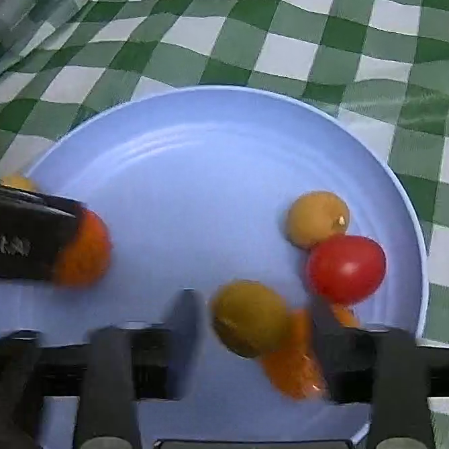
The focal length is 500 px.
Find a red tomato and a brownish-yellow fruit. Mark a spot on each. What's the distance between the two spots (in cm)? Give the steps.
Red tomato: at (346, 268), depth ≈ 20.0 cm
Brownish-yellow fruit: at (317, 217), depth ≈ 21.7 cm
Offset across the image ≈ 2.3 cm
Depth offset = 21.7 - 20.0 = 1.7 cm
Straight-line distance = √(offset across the image² + depth offset²) = √(2.3² + 1.7²) = 2.9 cm
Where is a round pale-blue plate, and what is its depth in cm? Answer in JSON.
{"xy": [193, 177], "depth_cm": 25.0}
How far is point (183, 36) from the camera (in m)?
0.306
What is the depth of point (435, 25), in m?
0.310
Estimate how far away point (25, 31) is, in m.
0.319
